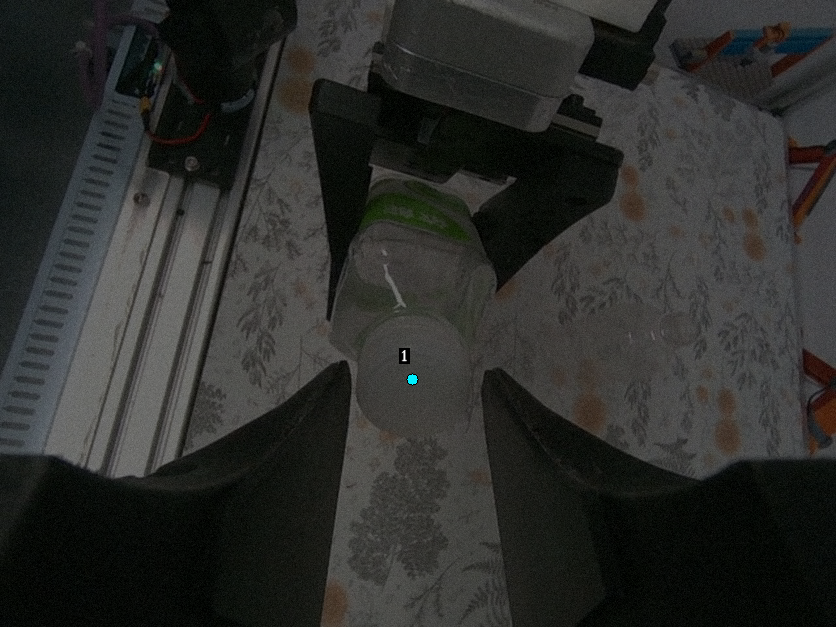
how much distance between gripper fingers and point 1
My estimate: 8mm.
